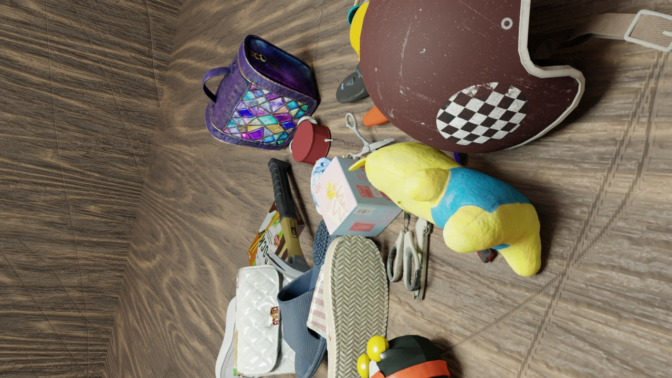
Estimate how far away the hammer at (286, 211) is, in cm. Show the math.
Opposite edges: (269, 161), (292, 279)
Physical span parallel to the image plane ~ 23.6 cm
Span in the image = sqrt((292 - 269)**2 + (279 - 161)**2) = 120 px
Focal length ~ 480 px
Distance from the camera = focal length * physical span / span in the image = 480 * 23.6 / 120 = 94.4 cm
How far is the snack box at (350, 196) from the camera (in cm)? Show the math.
Opposite edges: (324, 168), (381, 232)
Physical span parallel to the image plane ~ 13.1 cm
Span in the image = sqrt((381 - 324)**2 + (232 - 168)**2) = 86 px
Distance from the camera = focal length * physical span / span in the image = 480 * 13.1 / 86 = 73.1 cm
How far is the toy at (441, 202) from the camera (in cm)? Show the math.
Opposite edges: (349, 168), (540, 263)
Physical span parallel to the image plane ~ 24.1 cm
Span in the image = sqrt((540 - 349)**2 + (263 - 168)**2) = 213 px
Distance from the camera = focal length * physical span / span in the image = 480 * 24.1 / 213 = 54.3 cm
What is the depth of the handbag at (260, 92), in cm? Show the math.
Opposite edges: (202, 88), (317, 88)
Physical span parallel to the image plane ~ 24.4 cm
Span in the image = 317 - 202 = 115 px
Distance from the camera = focal length * physical span / span in the image = 480 * 24.4 / 115 = 101.8 cm
